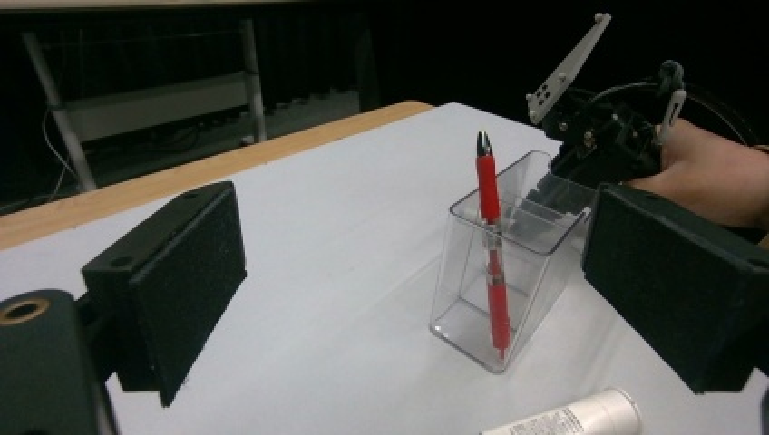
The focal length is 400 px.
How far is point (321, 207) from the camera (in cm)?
41.3
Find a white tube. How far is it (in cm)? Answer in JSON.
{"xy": [601, 414], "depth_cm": 21.3}
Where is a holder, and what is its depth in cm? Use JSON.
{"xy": [537, 254], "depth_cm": 20.0}
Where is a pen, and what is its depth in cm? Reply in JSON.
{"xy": [485, 160], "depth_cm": 24.2}
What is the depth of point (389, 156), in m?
0.523
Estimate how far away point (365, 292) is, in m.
0.314
